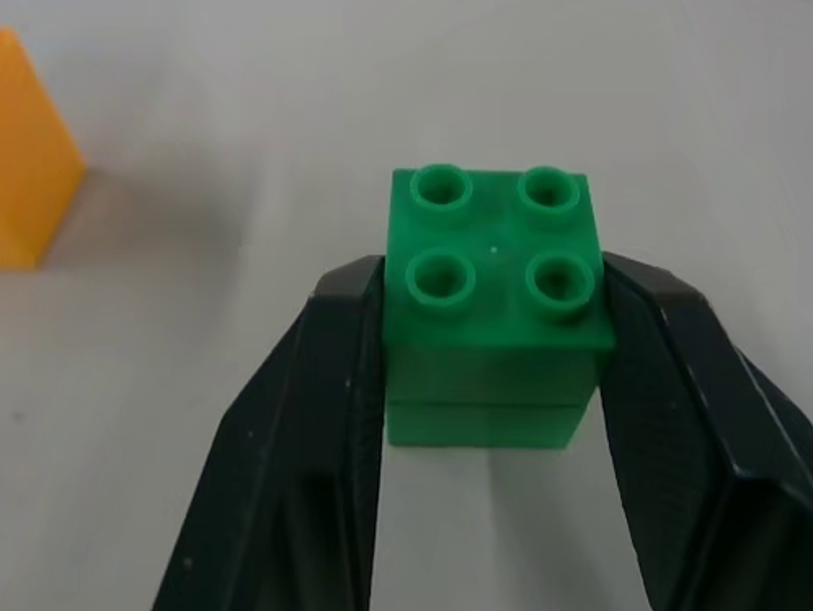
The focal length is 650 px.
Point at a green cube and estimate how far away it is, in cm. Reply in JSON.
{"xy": [497, 319], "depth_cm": 8.5}
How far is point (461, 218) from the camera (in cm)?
9.4
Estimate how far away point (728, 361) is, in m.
0.07
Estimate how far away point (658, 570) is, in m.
0.08
